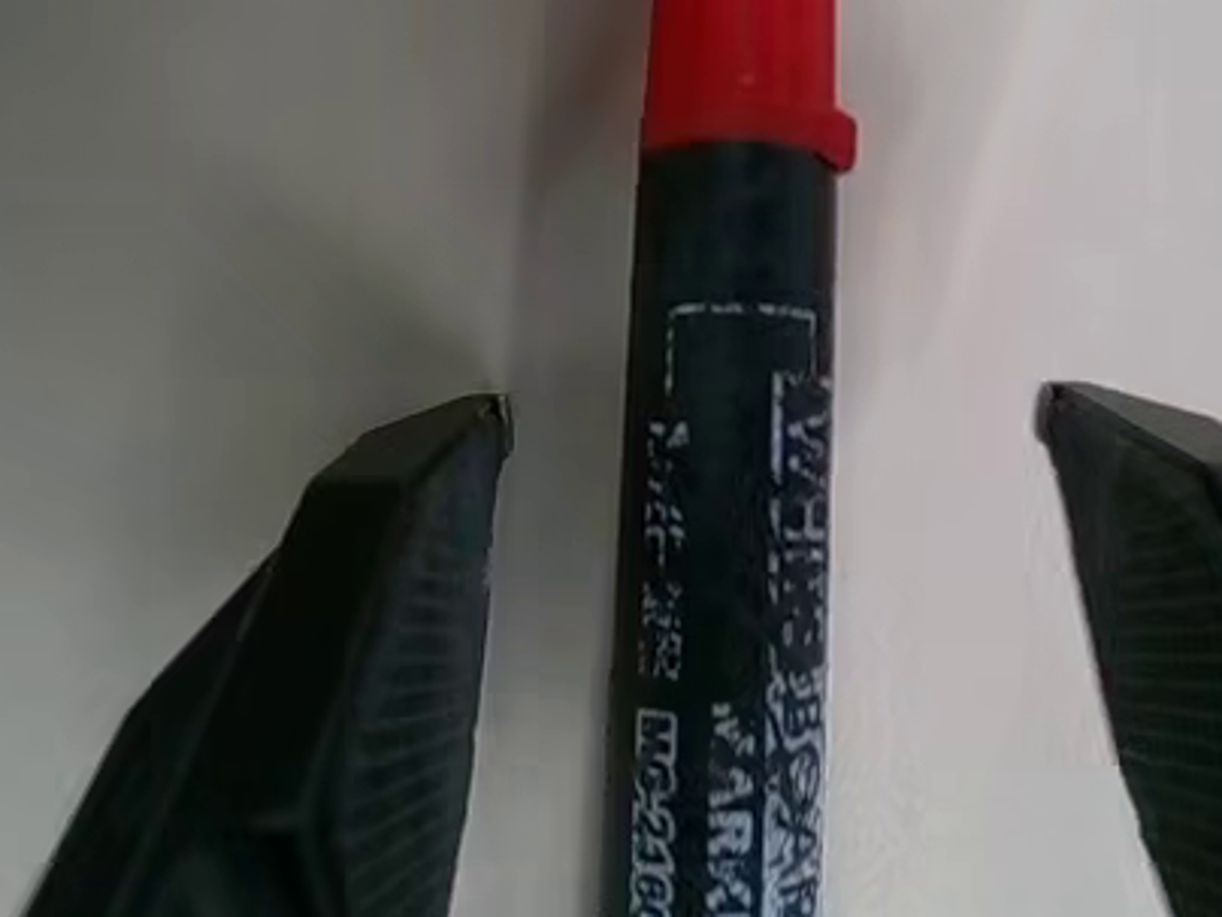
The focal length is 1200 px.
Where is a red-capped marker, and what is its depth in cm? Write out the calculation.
Pixel: (715, 800)
Opposite edges: (629, 433), (831, 442)
Apparent size = √((831 − 629)² + (442 − 433)²) = 202 px
Actual size ≈ 1.7 cm
Distance = focal length × actual size ÷ apparent size = 1200 × 1.7 ÷ 202 = 10.1 cm
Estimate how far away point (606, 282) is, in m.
0.116
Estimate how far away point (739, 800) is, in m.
0.093
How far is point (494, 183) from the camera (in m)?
0.114
